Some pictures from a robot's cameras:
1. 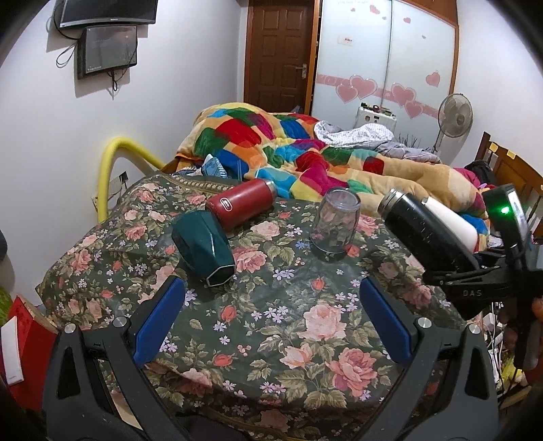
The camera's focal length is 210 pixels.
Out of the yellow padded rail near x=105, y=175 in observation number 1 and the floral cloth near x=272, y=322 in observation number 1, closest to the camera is the floral cloth.
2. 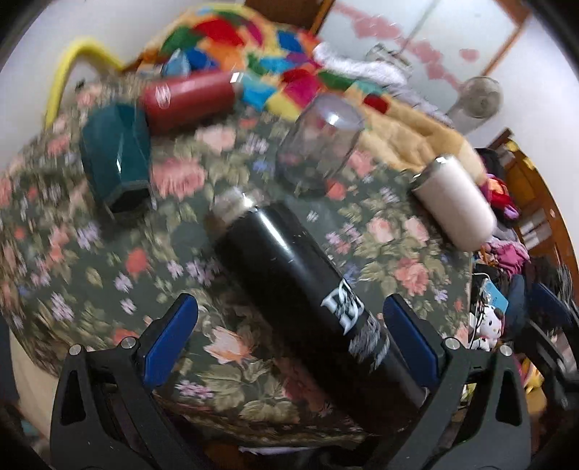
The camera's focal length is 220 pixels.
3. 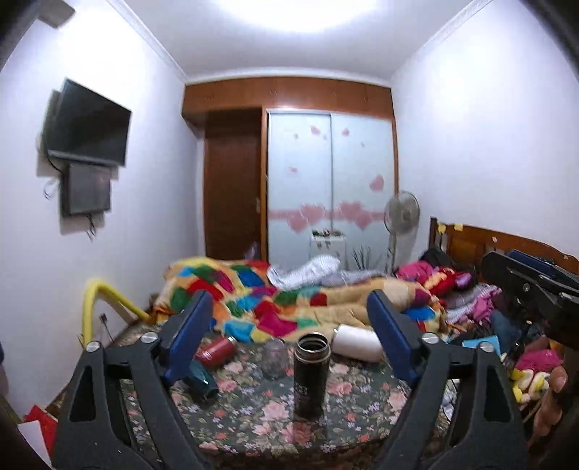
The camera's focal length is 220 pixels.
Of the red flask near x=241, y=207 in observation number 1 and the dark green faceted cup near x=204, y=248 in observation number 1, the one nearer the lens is the dark green faceted cup.
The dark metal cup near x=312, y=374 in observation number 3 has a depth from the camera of 306 millimetres.
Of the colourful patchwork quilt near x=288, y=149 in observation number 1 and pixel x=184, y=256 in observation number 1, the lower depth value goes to pixel x=184, y=256 in observation number 1.
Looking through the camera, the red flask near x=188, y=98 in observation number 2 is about 181 millimetres away.
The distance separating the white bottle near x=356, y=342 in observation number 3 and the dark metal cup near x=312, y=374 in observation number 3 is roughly 232 millimetres.
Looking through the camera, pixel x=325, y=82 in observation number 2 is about 573 millimetres away.
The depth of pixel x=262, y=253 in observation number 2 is 123 millimetres.
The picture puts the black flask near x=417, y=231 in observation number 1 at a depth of 209 millimetres.
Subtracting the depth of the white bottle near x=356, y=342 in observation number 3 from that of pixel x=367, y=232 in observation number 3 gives 1904 millimetres.
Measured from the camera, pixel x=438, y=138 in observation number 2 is 515 millimetres away.
